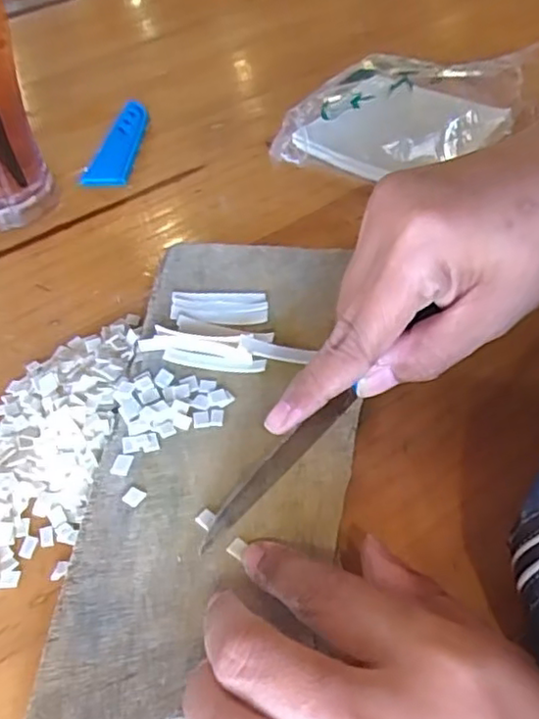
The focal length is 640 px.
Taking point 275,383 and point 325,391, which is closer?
point 325,391

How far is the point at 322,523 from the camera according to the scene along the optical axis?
0.768 feet

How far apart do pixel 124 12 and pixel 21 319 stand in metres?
0.352

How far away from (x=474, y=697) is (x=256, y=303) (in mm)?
196

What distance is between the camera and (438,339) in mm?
233

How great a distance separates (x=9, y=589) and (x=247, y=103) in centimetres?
34.3

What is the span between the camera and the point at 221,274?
12.41 inches

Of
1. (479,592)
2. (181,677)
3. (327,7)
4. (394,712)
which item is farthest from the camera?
(327,7)

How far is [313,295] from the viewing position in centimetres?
30.5

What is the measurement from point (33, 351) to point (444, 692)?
239 millimetres

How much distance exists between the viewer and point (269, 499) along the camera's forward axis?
0.239 metres

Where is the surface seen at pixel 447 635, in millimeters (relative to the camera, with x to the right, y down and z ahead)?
(45, 70, 159)

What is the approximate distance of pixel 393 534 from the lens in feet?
0.791

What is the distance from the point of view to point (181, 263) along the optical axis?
0.322m

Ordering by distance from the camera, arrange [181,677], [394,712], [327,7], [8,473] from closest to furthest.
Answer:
[394,712] → [181,677] → [8,473] → [327,7]

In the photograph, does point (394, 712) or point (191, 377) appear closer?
point (394, 712)

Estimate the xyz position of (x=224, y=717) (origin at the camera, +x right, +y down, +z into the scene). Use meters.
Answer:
(-0.011, 0.088, 0.153)

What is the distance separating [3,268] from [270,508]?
0.679 ft

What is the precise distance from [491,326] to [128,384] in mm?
147

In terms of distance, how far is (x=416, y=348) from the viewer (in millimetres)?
235

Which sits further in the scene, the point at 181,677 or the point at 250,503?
the point at 250,503

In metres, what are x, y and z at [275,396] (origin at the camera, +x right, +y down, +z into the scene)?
(0.003, 0.016, 0.272)

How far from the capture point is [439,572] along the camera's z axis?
9.00 inches
